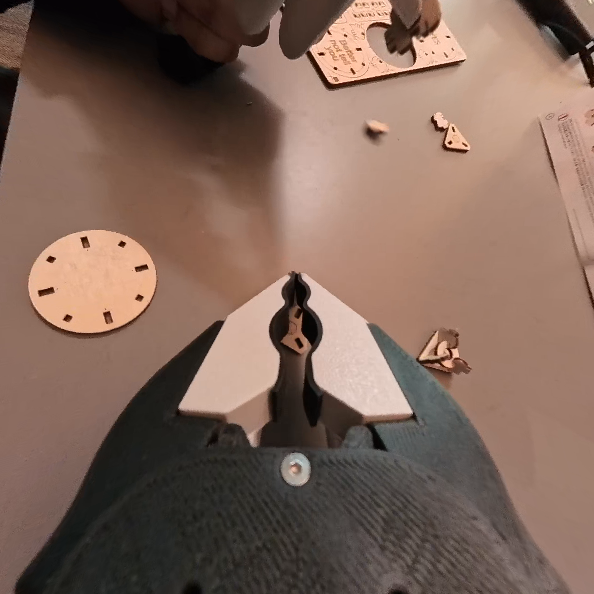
the spot at x=324, y=250 camera depth = 0.17m
the spot at x=239, y=109–the spot at x=550, y=225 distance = 0.30m
the spot at x=239, y=109 or the spot at x=183, y=324 farther away = the spot at x=239, y=109
